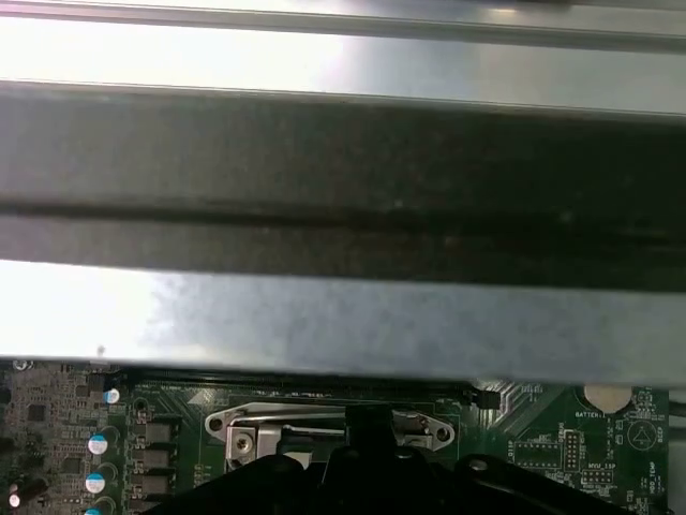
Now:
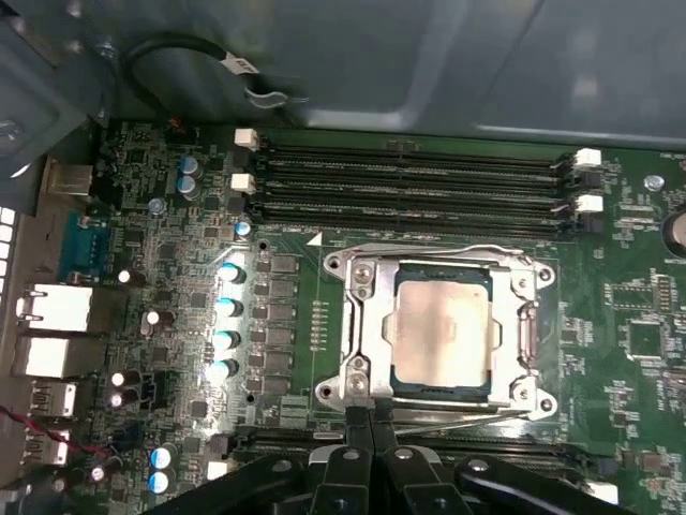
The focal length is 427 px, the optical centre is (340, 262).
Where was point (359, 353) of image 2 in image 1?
out of view
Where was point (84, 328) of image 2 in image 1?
out of view
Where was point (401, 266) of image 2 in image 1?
[284, 433]
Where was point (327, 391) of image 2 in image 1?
out of view
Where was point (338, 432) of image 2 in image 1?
out of view
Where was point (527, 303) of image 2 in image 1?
hidden
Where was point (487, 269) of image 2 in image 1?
hidden
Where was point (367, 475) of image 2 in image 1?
on the gripper
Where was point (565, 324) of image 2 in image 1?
hidden
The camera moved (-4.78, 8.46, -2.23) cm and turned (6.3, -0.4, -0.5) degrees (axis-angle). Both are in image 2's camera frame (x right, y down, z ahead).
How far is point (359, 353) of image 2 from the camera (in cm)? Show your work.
In image 1: out of view, so can't triangulate
Depth by eye ≈ 18.0 cm
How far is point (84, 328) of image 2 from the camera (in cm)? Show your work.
In image 1: out of view, so can't triangulate
Depth by eye ≈ 15.6 cm
